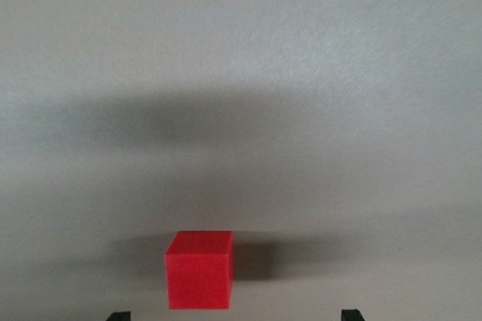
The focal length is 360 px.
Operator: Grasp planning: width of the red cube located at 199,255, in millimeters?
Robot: approximately 38 millimeters
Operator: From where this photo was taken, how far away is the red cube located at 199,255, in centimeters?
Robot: approximately 19.9 centimeters
